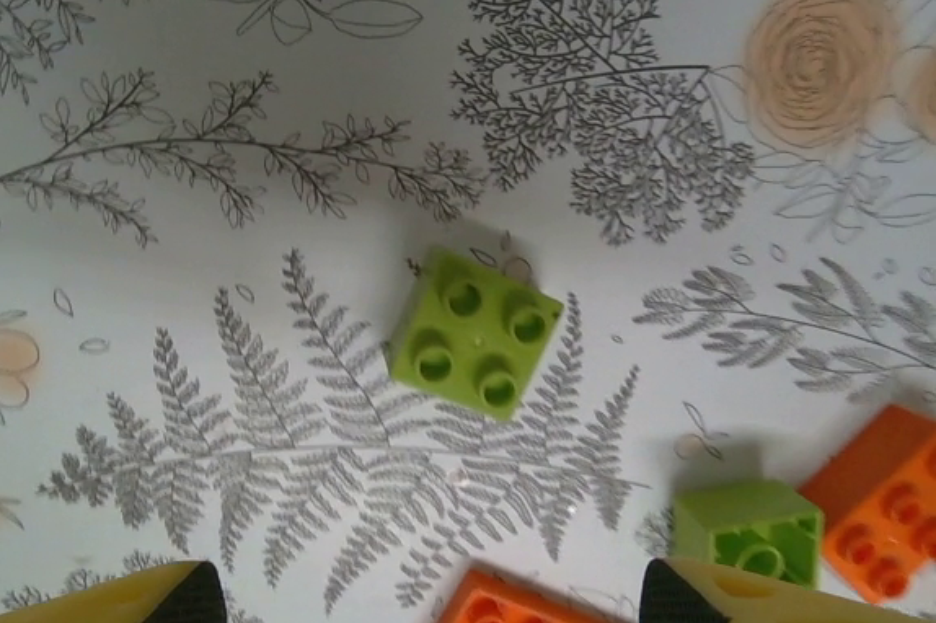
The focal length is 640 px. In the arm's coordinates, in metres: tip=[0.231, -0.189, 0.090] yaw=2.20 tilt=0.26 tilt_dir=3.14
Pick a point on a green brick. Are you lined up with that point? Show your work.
Green brick: pixel (473, 330)
Going straight down, the gripper lands at: (383, 417)
Error right in the picture ≈ 0.019 m
Error up in the picture ≈ 0.027 m
Picture right, in the arm's axes = (cos(yaw), sin(yaw)) = (cos(2.20), sin(2.20)) = (-0.589, 0.808)
Picture up, in the arm's axes = (-sin(yaw), cos(yaw)) = (-0.808, -0.589)
Move = error right × picture right + error up × picture up = 0.019 × (-0.589, 0.808) + 0.027 × (-0.808, -0.589) = (-0.033, -0.001) m
New position = tip + move = (0.231, -0.189) + (-0.033, -0.001) = (0.198, -0.190) m
Length of the move = √((-0.033)² + (-0.001)²) = 0.033 m
Lined up (within 0.02 m)? 0.033 ≥ 0.02, so no
